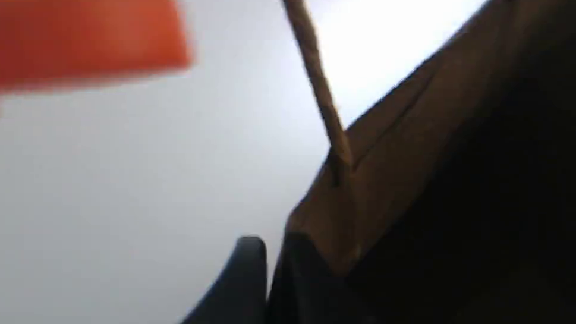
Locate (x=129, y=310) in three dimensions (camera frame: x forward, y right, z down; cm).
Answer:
(38.3, -10.8, 10.1)

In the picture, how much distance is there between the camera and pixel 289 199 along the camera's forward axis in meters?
0.455

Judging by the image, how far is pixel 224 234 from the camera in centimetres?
42.5

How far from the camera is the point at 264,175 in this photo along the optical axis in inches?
17.84

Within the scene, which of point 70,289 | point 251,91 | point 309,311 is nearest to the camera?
point 309,311

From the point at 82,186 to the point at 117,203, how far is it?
0.027m

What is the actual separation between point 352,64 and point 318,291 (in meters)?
0.451

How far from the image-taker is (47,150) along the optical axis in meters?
0.397

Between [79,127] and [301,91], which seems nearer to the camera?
[79,127]

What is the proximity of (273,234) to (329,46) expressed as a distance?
0.187 m

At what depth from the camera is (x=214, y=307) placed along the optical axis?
3.31 inches

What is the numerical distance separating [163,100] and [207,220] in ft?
0.334

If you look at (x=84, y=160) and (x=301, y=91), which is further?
(x=301, y=91)

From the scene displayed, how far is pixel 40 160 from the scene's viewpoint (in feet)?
1.287

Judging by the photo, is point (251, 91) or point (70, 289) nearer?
point (70, 289)

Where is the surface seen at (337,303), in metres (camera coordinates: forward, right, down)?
(0.087, 0.007, 0.022)

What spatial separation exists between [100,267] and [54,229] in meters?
0.041

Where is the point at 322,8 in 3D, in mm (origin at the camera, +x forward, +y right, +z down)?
(533, 32, -143)

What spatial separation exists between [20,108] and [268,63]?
0.202 metres

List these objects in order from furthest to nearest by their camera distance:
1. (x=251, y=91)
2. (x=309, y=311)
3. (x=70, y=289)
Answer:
(x=251, y=91), (x=70, y=289), (x=309, y=311)

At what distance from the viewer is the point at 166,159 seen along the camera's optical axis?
428 mm

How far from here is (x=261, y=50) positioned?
0.493m

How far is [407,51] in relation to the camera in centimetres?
55.3
